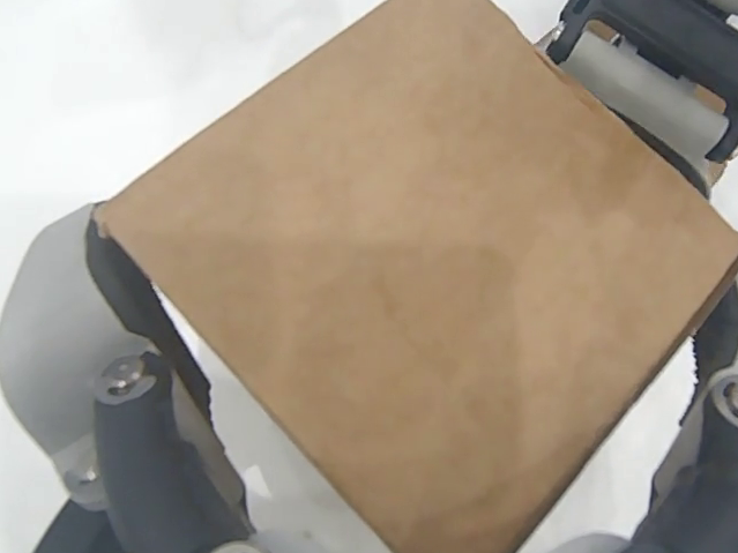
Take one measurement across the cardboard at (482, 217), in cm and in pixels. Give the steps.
Real size ≈ 8.2 cm
Edges: (272, 413), (603, 106)
Size in the image = √((603 - 272)² + (413 - 106)²) = 451 px
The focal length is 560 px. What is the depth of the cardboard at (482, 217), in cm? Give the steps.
Distance = focal length · real size / size in the image = 560 · 8.2 / 451 = 10.2 cm
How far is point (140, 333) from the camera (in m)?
0.088
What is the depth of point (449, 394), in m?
0.091
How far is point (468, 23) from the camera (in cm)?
10.9
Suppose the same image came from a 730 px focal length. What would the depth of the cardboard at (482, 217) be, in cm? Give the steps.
Distance = focal length · real size / size in the image = 730 · 8.2 / 451 = 13.3 cm
